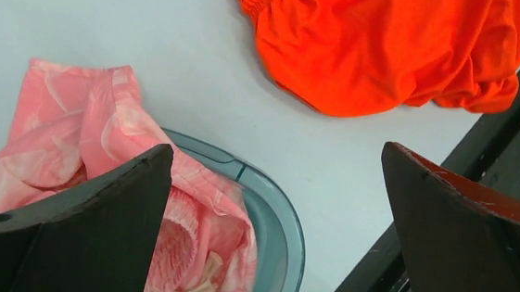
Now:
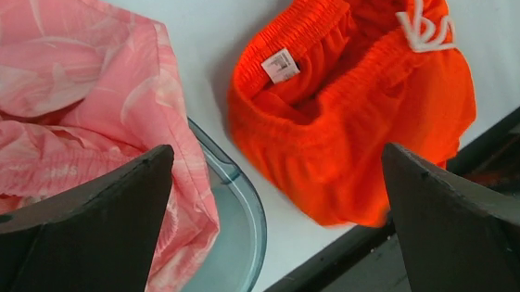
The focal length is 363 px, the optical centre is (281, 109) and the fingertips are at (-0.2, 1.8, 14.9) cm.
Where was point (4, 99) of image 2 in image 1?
[33, 178]
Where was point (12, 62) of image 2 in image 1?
[22, 148]
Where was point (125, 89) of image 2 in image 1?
[98, 134]
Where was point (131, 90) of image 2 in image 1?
[101, 133]
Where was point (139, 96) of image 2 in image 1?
[108, 136]
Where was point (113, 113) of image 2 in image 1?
[102, 156]
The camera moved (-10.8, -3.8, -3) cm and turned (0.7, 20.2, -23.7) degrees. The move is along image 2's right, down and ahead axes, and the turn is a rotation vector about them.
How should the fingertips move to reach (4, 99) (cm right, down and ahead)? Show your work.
In image 1: (33, 178)
Lens distortion: small
Corrected for the turn = (33, 178) rotated by (-0.7, -20.2, 23.7) degrees = (-239, 28)
Disparity in x = -239 - 4 = -243 px
Pixels from centre = -239 - 281 = -520 px
Depth = (focal length × move right - pixels from centre × move ahead) / disparity = (363 × (-10.8) - (-520) × (-3)) / (-243) = (-3920.4 - 1560) / (-243) = -5480.4 / (-243) = 22.6 cm
Right of the camera ≈ -17.5 cm
Down from the camera ≈ -0.6 cm
From the fingertips = (right, down, depth) - fingertips = (-17.5, -0.6, 22.6) - (-0.2, 1.8, 14.9) = (-17.3, -2.4, 7.7) cm
Between the fingers? no
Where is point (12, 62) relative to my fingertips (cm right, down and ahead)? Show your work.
In image 1: (22, 148)
Lens distortion: small
Corrected for the turn = (22, 148) rotated by (-0.7, -20.2, 23.7) degrees = (-238, -19)
Disparity in x = -238 - 12 = -250 px
Pixels from centre = -238 - 281 = -519 px
Depth = (focal length × move right - pixels from centre × move ahead) / disparity = (363 × (-10.8) - (-519) × (-3)) / (-250) = (-3920.4 - 1557) / (-250) = -5477.4 / (-250) = 21.9 cm
Right of the camera ≈ -16.4 cm
Down from the camera ≈ -2.9 cm
From the fingertips = (right, down, depth) - fingertips = (-16.4, -2.9, 21.9) - (-0.2, 1.8, 14.9) = (-16.2, -4.7, 7.0) cm
Between the fingers? no
